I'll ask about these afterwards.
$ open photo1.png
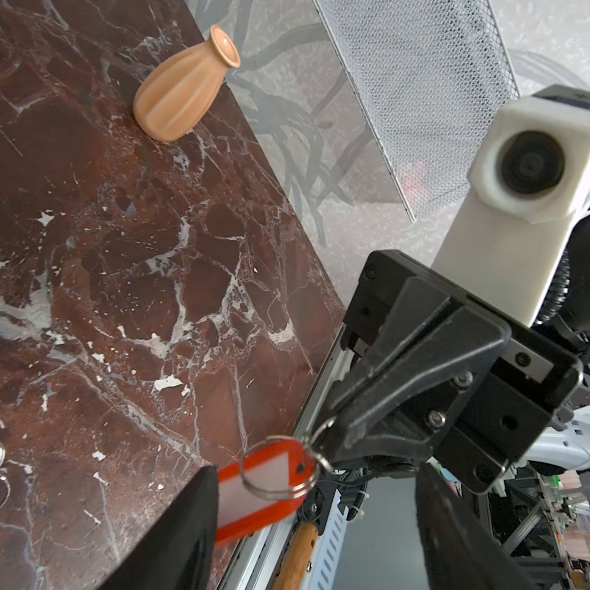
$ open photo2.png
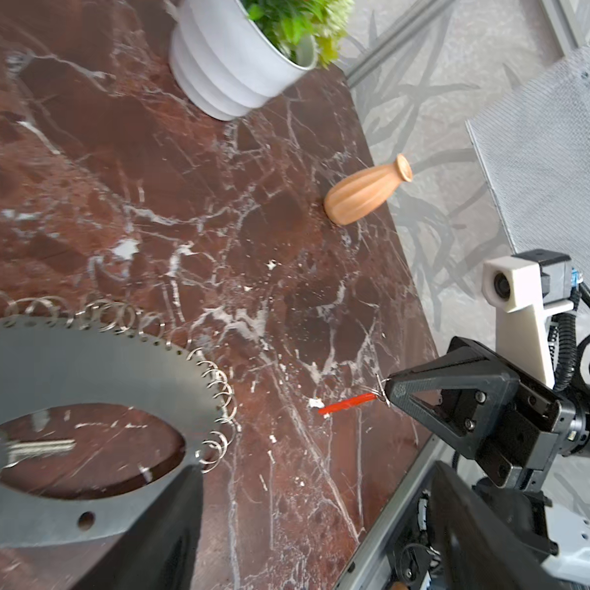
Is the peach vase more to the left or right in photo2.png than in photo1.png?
right
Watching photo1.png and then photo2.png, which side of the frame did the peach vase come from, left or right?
left
